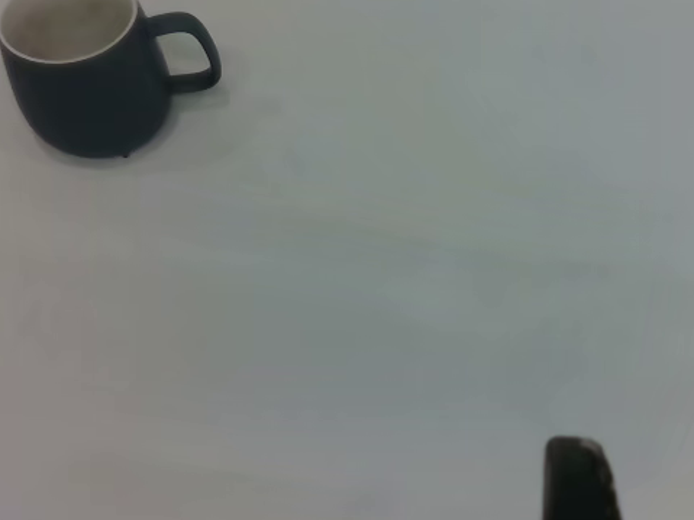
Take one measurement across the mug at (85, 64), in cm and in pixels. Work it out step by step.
Physical size ≈ 9.8 cm
Endpoints: (24, 116), (145, 14)
Size in the image = √((145 − 24)² + (116 − 14)²) = 158 px
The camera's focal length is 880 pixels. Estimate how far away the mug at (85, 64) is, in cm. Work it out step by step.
Distance from the camera = focal length × physical size ÷ size in the image = 880 × 9.8 ÷ 158 = 54.6 cm
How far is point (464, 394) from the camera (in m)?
0.49
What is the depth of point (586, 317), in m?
0.52
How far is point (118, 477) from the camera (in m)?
0.46
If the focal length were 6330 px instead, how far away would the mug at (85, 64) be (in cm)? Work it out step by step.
Distance from the camera = focal length × physical size ÷ size in the image = 6330 × 9.8 ÷ 158 = 392.6 cm
